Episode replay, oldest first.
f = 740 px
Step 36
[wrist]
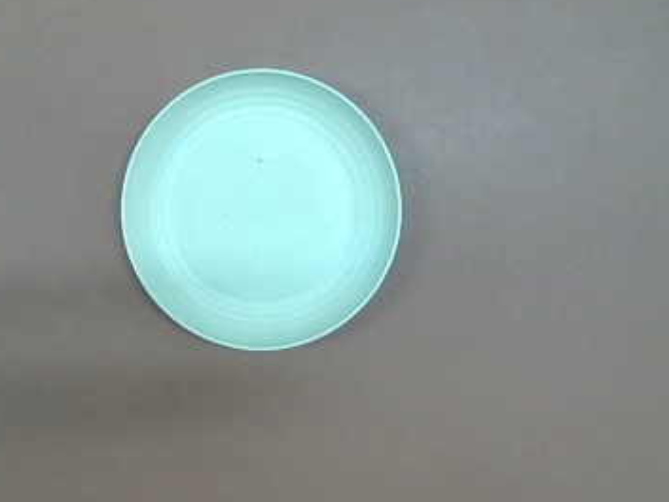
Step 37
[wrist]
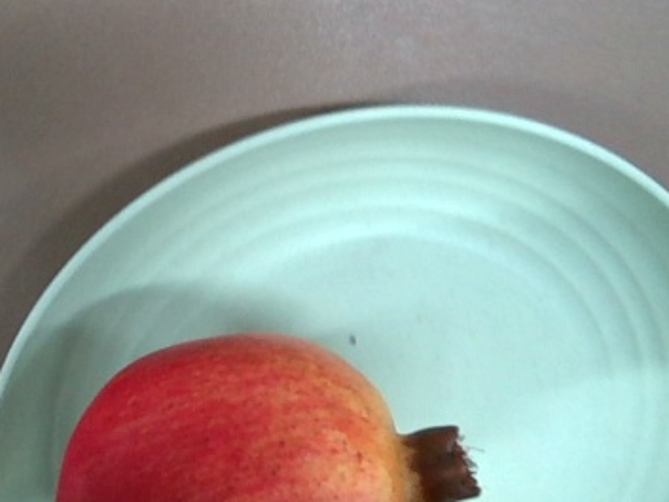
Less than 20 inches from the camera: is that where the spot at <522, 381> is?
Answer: yes
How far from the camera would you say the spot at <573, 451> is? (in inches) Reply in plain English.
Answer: The camera depth at the spot at <573, 451> is 9 inches.
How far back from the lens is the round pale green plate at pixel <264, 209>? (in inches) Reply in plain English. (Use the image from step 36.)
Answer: Looking through the camera, the round pale green plate at pixel <264, 209> is about 24 inches away.
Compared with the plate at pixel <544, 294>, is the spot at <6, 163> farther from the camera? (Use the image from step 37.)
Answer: no
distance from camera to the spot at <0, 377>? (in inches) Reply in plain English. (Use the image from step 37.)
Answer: From where the picture was taken, the spot at <0, 377> is about 7 inches away.
